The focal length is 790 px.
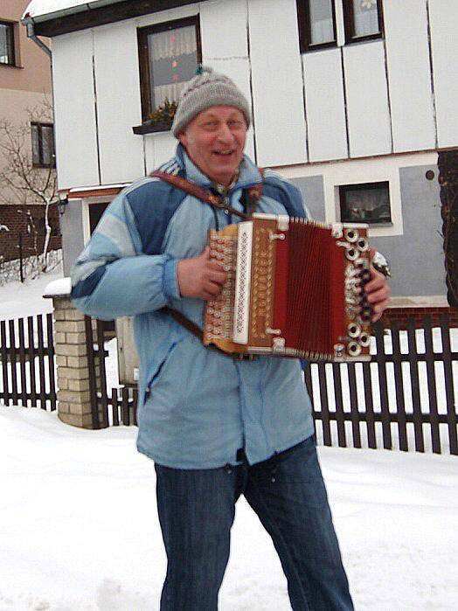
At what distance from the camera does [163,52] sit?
1312 cm

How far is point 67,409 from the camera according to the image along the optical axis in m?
6.94

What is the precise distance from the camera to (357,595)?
321 cm

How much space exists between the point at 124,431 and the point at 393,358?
231 cm

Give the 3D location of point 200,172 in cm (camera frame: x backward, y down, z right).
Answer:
(-226, -38, -8)

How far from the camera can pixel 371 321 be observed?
89.8 inches

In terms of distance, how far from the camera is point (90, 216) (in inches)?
556

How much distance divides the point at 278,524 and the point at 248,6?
1095 cm

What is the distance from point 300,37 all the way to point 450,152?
2.86 metres

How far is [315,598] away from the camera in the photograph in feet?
7.57

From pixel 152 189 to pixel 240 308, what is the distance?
436mm

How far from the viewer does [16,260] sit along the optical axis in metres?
21.4

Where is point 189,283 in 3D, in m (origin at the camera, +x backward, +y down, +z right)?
(-2.12, -0.06, -0.11)

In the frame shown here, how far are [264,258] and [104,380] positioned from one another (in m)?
4.93

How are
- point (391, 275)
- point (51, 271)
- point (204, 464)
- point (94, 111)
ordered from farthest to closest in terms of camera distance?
point (51, 271), point (94, 111), point (391, 275), point (204, 464)

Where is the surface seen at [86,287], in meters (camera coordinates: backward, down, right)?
(-2.22, -0.05, -0.40)

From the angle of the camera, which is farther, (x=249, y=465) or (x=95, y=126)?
(x=95, y=126)

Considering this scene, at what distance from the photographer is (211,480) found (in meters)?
2.20

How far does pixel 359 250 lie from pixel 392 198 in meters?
9.32

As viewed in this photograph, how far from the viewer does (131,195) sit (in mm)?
2250

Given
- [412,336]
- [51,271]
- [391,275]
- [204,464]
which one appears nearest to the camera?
[204,464]

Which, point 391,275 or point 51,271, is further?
point 51,271

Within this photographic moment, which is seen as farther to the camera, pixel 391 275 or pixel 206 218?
pixel 391 275
